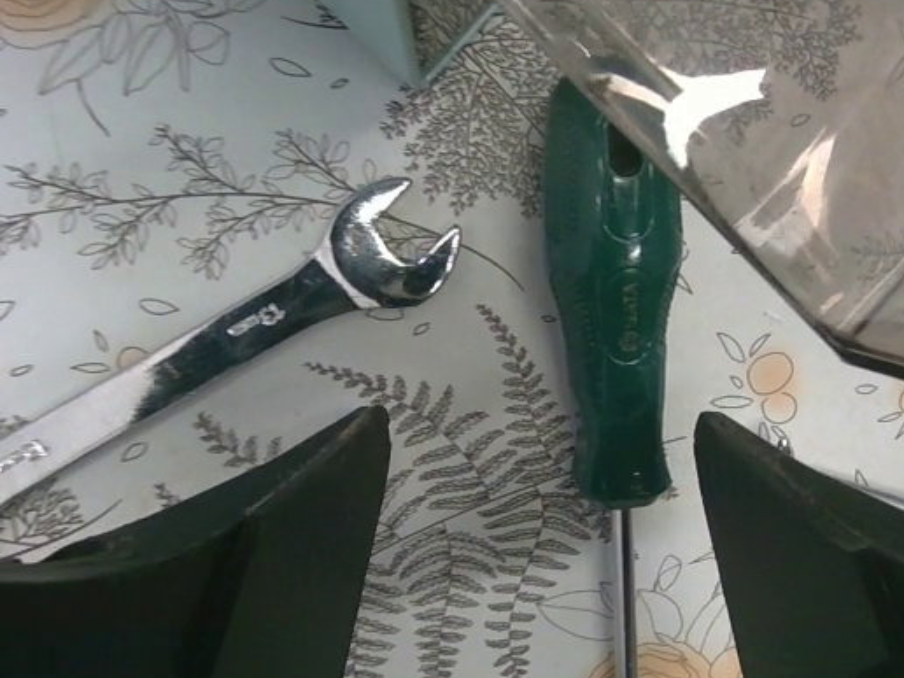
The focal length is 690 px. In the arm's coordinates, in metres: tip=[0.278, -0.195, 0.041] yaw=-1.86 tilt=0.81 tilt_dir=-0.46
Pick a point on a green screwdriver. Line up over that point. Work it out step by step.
Green screwdriver: pixel (614, 207)
Going straight down, the gripper lands at: (525, 408)
Gap right in the picture ~ 0.014 m
Gap up in the picture ~ 0.047 m
Picture right, in the arm's axes = (cos(yaw), sin(yaw)) = (cos(-1.86), sin(-1.86)) = (-0.285, -0.958)
Picture up, in the arm's axes = (-sin(yaw), cos(yaw)) = (0.958, -0.285)
Move = gap right * picture right + gap up * picture up = 0.014 * (-0.285, -0.958) + 0.047 * (0.958, -0.285) = (0.041, -0.027) m
Target = tip + move = (0.278, -0.195) + (0.041, -0.027) = (0.319, -0.222) m
Length of the move = sqrt(0.041**2 + (-0.027)**2) = 0.049 m
Lined up before the move (within 0.02 m)? 0.049 >= 0.02, so no
